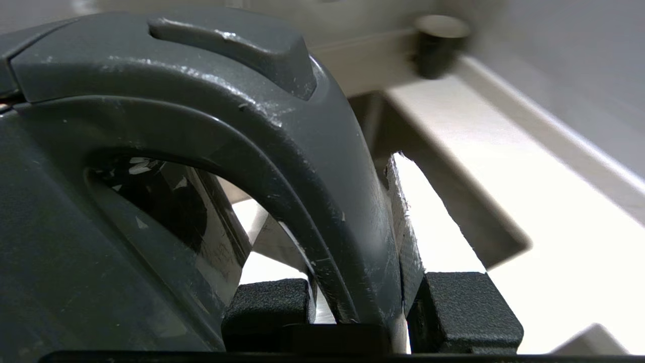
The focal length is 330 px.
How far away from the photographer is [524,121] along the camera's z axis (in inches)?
22.29

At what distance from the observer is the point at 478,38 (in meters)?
0.610

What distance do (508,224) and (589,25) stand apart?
0.971 feet

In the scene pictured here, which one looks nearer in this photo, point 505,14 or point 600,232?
point 600,232

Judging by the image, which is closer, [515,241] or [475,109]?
[515,241]

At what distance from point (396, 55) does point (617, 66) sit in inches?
14.83

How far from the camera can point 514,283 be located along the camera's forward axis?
1.300ft

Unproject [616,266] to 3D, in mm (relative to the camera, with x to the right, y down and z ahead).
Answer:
(377, 102, 414)

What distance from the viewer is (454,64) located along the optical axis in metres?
0.651

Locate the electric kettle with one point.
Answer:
(281, 126)

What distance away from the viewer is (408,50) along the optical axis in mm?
708

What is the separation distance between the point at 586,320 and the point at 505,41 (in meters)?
0.452

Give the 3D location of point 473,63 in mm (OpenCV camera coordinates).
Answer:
(295, -242, 632)

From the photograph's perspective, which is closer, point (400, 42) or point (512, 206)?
point (512, 206)

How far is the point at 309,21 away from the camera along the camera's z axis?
0.586 meters

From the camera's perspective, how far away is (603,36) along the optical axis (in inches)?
17.16

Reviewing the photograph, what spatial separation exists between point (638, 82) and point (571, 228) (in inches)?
8.09

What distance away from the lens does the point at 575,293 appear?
0.390 m
